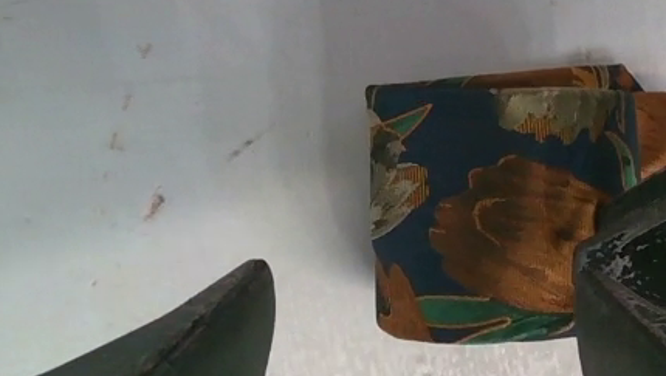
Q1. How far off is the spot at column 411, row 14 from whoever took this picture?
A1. About 21.4cm.

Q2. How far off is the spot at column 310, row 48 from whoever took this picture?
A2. About 20.7cm.

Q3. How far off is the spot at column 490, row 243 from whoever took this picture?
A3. About 16.4cm.

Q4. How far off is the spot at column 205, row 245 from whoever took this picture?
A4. About 20.4cm.

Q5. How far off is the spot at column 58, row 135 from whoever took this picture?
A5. About 19.2cm.

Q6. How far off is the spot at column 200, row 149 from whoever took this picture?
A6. About 20.1cm.

